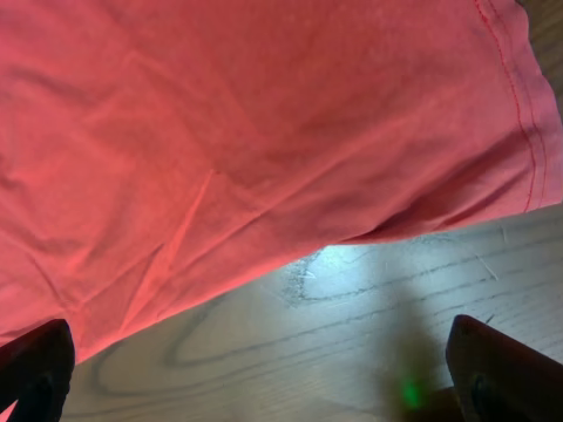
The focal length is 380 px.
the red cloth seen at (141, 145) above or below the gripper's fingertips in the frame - Above.
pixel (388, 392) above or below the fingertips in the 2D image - Below.
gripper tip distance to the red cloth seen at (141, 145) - 18.9 cm.
